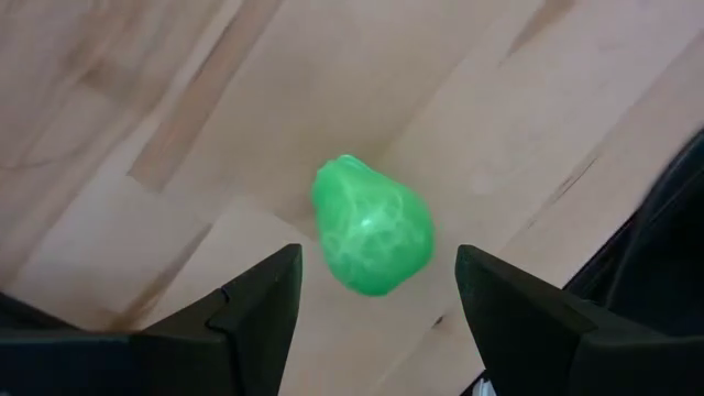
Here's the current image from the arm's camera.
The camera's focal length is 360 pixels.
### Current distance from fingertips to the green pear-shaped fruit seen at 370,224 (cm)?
2.0

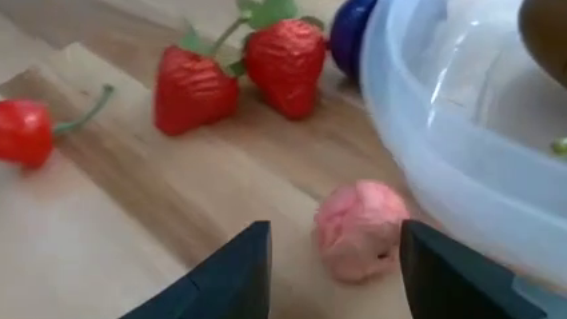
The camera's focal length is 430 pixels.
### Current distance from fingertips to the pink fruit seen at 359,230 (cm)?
0.7

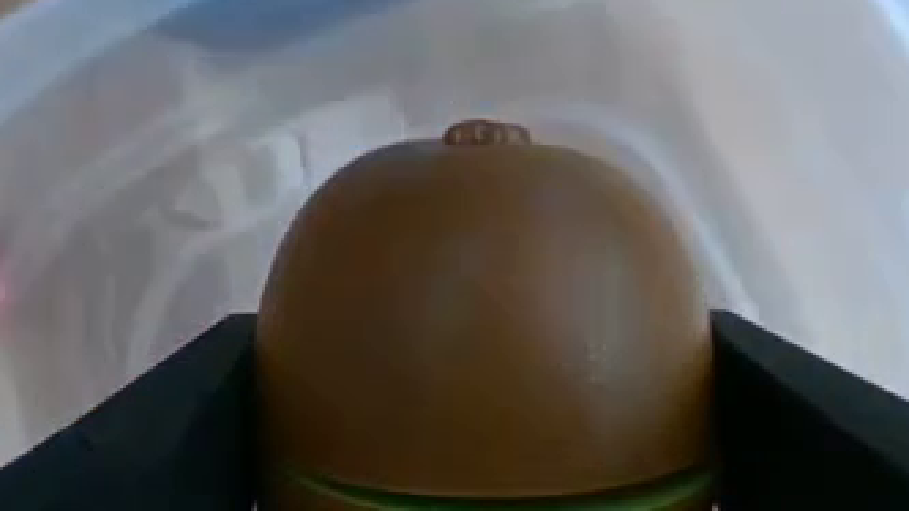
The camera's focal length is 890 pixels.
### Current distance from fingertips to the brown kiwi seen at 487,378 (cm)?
2.9

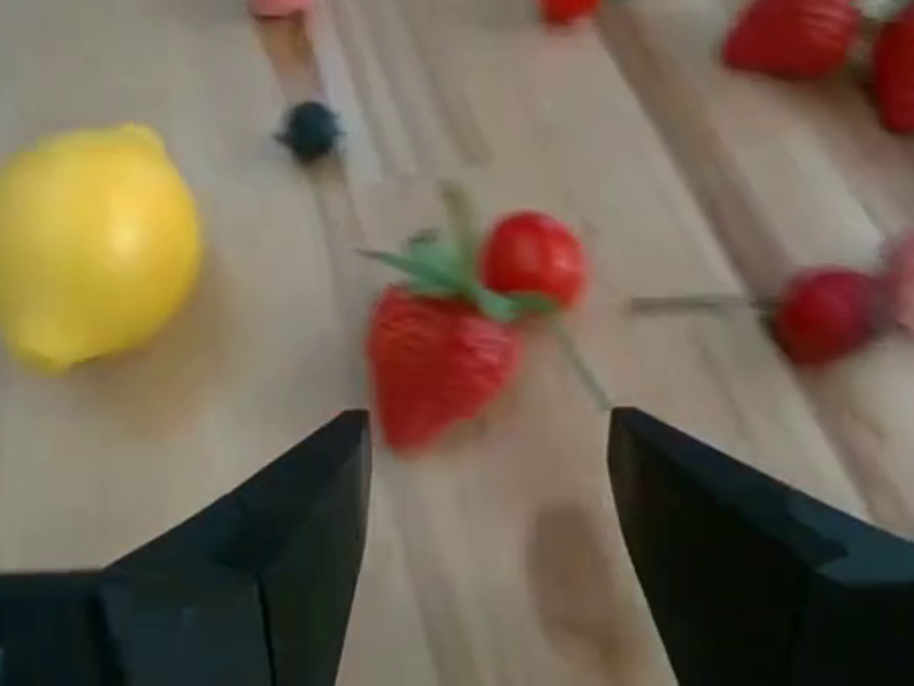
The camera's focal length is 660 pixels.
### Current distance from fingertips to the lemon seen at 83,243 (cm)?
8.6

